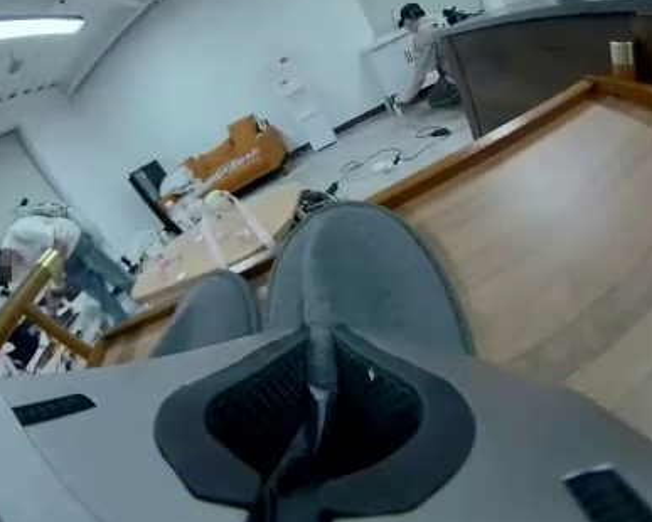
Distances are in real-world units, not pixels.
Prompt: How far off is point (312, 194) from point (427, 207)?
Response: 3.8 ft

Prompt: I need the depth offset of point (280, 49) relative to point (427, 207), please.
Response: 6.4 ft

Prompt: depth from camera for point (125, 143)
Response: 9.0 ft

